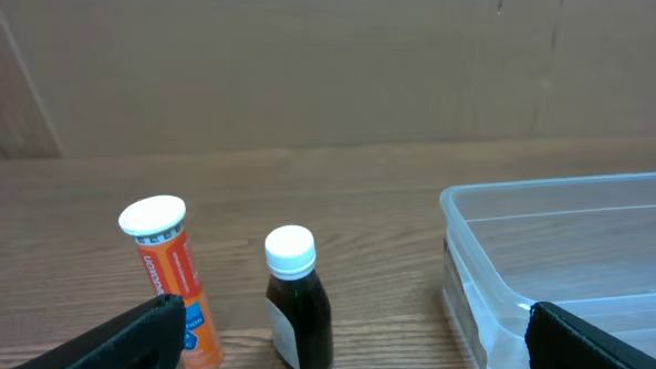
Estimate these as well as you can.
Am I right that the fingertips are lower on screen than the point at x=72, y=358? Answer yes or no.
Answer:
No.
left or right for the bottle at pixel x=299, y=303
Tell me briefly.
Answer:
The bottle at pixel x=299, y=303 lies to the gripper's left.
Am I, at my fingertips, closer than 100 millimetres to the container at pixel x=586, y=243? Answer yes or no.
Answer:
no
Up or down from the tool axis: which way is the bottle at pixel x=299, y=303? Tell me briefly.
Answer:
It's down.
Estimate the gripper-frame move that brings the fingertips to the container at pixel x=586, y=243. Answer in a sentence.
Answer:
Go 219 millimetres to the right, 123 millimetres down and 210 millimetres forward.
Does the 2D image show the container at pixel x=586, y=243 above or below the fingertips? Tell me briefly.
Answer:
In the 2D image, the container at pixel x=586, y=243 is above the fingertips.
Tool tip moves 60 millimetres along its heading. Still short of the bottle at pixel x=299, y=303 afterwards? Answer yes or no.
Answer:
yes
